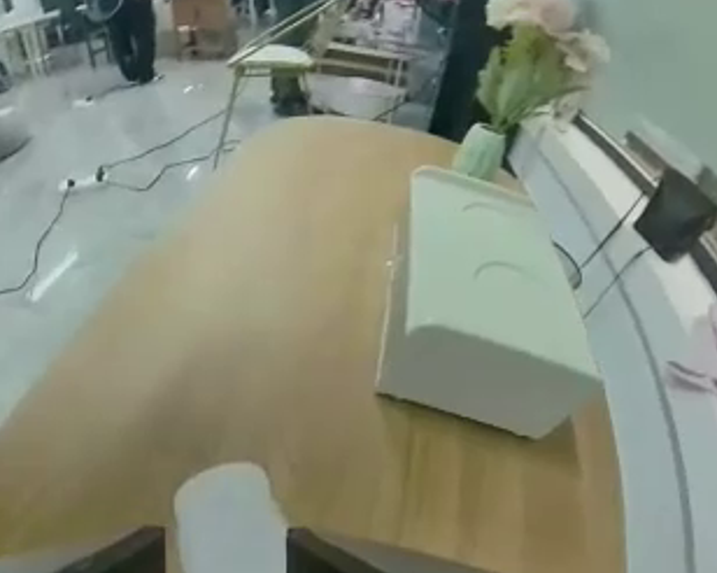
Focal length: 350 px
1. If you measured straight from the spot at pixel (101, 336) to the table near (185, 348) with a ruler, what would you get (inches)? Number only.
3.1
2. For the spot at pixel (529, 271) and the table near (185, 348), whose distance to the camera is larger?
spot at pixel (529, 271)
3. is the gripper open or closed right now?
it's open, with a clear gap between the two dark fingers.
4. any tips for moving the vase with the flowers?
grip it gently around its body and keep it upright so it doesn't tip over.
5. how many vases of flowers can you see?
just one
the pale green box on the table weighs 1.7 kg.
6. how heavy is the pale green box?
1.7 kg
